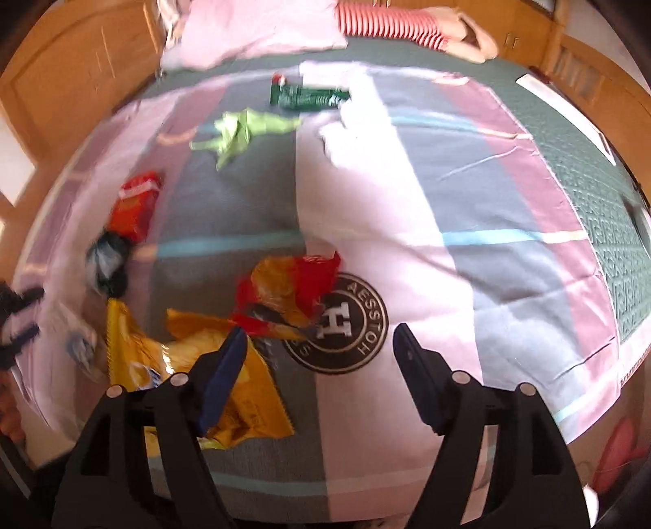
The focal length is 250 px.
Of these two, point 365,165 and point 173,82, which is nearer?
point 365,165

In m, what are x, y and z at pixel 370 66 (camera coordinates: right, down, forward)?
(0.103, -0.429, 0.410)

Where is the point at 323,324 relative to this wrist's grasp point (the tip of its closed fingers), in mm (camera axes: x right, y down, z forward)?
(-1, 8, 51)

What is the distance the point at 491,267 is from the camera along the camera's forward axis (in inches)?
7.67

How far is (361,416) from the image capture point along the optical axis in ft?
0.49

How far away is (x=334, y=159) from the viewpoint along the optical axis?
0.26 m

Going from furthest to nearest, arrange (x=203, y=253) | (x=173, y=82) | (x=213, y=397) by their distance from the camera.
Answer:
1. (x=173, y=82)
2. (x=203, y=253)
3. (x=213, y=397)

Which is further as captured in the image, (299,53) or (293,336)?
(299,53)

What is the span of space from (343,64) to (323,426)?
0.61 meters

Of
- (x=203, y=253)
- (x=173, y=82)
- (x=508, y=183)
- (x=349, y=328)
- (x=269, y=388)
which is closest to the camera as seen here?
(x=269, y=388)

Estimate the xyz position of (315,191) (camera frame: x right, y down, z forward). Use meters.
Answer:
(-0.006, -0.072, 0.239)

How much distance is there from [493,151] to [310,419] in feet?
1.29

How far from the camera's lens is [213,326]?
0.14m

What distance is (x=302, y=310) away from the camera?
0.16m

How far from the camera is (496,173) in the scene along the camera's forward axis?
25.3 cm

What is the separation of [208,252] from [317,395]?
6.00 inches

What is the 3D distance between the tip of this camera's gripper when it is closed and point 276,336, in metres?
0.04

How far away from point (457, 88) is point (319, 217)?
452 millimetres

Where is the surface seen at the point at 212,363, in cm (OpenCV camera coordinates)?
(-4.1, 3.7, 8.2)

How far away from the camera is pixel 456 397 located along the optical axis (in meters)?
0.06

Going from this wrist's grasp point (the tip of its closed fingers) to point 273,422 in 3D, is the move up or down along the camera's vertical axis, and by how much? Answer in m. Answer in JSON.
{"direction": "down", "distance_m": 0.066}

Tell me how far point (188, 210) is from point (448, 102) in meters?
0.44

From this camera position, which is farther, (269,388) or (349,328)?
(349,328)

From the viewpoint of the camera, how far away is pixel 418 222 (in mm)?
219

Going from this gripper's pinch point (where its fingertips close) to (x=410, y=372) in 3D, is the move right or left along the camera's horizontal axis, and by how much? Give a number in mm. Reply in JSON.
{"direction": "right", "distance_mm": 34}

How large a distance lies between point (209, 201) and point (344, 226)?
142 mm

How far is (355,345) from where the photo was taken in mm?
172
